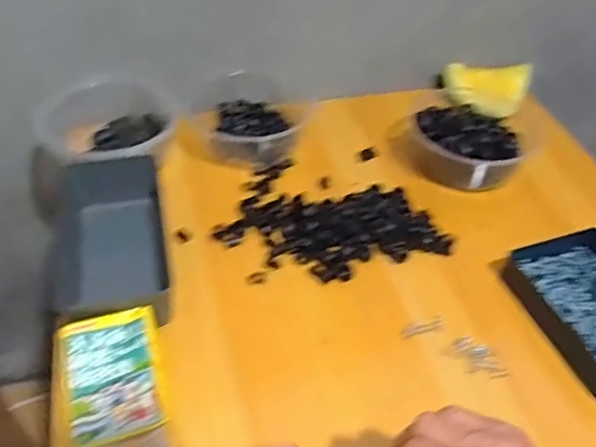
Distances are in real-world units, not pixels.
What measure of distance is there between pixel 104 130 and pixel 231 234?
21.1cm

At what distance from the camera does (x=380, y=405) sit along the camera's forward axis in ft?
1.475

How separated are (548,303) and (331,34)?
0.411 meters

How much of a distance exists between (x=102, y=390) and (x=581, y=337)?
388 millimetres

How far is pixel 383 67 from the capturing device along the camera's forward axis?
2.385 feet

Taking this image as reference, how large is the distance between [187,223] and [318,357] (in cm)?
20.4

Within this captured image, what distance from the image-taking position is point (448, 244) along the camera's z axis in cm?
57.5

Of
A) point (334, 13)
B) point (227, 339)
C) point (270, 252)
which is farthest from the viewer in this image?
point (334, 13)

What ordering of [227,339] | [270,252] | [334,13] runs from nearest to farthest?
[227,339]
[270,252]
[334,13]

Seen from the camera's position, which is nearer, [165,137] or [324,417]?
[324,417]

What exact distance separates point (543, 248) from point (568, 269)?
0.030m

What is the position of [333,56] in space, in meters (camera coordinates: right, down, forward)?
(0.045, -0.206, 0.731)

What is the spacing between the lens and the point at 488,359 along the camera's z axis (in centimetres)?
47.6

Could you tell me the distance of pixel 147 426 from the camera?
39.6cm

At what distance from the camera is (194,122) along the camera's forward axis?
70.2 centimetres

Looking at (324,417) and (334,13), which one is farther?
(334,13)

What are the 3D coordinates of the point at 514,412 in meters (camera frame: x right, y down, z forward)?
(0.169, 0.148, 0.449)

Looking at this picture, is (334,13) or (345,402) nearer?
(345,402)

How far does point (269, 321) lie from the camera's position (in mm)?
507

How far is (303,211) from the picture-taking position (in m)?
0.576

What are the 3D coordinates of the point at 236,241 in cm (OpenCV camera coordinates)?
(-5.9, 1.8, 57.6)

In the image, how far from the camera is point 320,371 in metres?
0.472

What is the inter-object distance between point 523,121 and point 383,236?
9.94 inches
